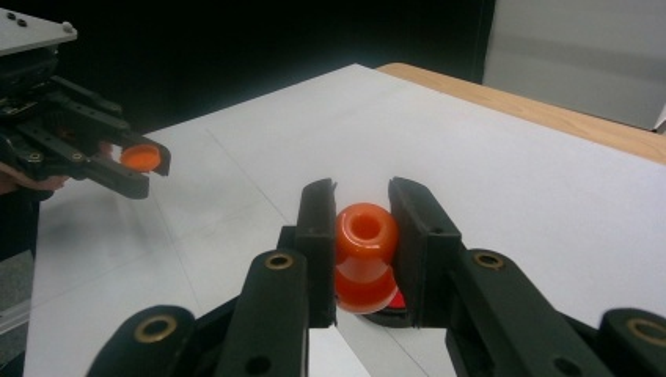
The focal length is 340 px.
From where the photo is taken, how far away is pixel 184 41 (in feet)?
1.763

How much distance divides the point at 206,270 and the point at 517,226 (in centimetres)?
24.6

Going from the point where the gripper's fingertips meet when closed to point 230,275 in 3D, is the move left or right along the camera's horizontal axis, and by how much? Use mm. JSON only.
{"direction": "left", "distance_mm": 87}

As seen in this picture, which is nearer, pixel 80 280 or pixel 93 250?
pixel 80 280

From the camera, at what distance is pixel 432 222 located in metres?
0.079

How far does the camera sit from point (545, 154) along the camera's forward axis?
336 millimetres

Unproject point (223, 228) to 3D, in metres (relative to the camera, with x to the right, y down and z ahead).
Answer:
(-0.096, 0.035, 0.305)

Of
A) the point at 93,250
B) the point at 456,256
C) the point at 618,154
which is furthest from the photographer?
the point at 618,154

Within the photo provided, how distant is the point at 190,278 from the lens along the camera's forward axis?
10.32 inches

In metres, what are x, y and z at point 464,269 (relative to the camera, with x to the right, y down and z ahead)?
(0.027, 0.016, 0.069)

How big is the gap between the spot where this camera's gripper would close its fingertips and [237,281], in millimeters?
174

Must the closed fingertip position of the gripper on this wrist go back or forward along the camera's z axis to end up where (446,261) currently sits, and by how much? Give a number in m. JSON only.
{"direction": "back", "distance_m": 0.038}

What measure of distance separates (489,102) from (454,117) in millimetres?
95

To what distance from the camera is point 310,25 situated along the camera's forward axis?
2.288 ft

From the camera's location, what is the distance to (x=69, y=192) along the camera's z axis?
0.374 m

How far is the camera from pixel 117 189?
24.0cm

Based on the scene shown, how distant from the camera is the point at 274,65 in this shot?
658mm

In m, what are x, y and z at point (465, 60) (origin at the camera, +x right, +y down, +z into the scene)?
(0.538, -0.516, 1.360)

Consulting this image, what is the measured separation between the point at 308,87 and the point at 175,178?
264 mm

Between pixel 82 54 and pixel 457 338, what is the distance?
1.878 ft

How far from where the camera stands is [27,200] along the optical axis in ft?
0.976

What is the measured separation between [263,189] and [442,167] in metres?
0.181

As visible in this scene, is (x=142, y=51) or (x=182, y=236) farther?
(x=142, y=51)

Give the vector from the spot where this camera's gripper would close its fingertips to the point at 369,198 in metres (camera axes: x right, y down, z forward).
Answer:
(0.026, 0.001, 0.203)

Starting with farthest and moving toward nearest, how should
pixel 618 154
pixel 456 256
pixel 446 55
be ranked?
pixel 446 55
pixel 618 154
pixel 456 256

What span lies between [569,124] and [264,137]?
1.231ft

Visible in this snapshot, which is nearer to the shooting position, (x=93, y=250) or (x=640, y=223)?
(x=640, y=223)
